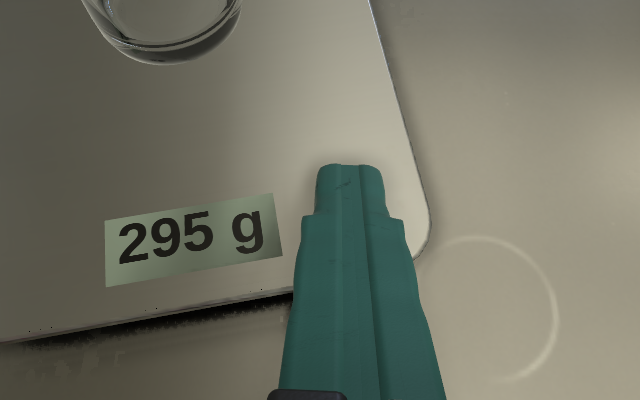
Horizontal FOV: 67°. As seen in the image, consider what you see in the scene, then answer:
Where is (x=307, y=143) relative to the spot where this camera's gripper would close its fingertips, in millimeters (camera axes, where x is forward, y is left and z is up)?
(14, 15, 17)

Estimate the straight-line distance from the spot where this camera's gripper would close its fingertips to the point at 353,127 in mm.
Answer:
28

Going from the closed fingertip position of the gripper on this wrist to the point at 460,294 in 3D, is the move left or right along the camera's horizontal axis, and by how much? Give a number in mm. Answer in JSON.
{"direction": "right", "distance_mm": 42}

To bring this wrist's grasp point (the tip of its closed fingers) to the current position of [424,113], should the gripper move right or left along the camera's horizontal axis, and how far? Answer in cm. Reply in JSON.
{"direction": "right", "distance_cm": 3.5}

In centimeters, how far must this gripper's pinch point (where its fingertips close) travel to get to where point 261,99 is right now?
5.2

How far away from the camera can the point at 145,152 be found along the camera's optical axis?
0.591ft

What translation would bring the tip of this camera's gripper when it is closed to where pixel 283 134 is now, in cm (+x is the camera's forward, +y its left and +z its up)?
(1.5, 2.4, 2.0)

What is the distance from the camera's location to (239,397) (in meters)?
0.165

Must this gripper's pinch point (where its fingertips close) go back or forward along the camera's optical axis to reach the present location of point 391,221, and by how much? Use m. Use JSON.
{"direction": "back", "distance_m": 0.040}

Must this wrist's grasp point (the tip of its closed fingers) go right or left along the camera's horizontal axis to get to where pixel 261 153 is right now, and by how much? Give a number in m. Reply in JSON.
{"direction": "left", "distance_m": 0.032}

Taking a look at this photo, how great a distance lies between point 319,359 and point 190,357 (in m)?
0.102

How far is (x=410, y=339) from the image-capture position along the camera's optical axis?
0.088m

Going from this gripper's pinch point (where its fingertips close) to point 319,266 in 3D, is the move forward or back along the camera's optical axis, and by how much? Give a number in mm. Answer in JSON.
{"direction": "back", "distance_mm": 60}

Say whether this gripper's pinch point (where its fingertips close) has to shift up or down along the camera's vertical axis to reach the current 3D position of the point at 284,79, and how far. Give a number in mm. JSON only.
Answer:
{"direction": "up", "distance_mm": 43}

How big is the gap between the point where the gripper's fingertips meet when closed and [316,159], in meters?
0.019

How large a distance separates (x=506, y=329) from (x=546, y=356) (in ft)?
0.052

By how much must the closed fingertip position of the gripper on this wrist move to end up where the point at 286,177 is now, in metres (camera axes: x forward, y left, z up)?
(0.009, 0.022, 0.003)

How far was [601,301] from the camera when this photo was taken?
17.7cm

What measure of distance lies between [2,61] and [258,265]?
138 mm

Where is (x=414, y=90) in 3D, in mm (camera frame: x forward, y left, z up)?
(212, -42, 48)
